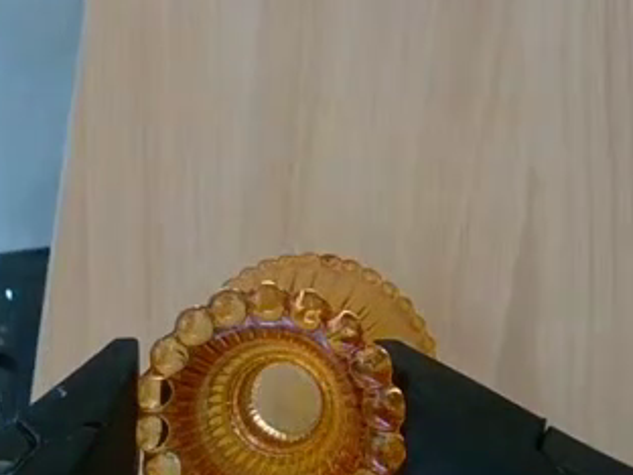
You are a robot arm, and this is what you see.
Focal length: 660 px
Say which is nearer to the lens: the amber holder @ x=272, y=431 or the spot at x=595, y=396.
the amber holder @ x=272, y=431
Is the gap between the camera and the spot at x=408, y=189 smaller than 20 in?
yes
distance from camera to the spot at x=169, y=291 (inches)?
8.7 in
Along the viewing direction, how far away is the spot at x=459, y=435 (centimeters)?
7.9 cm
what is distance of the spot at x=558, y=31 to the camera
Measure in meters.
0.248 m
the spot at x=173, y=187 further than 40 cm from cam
no
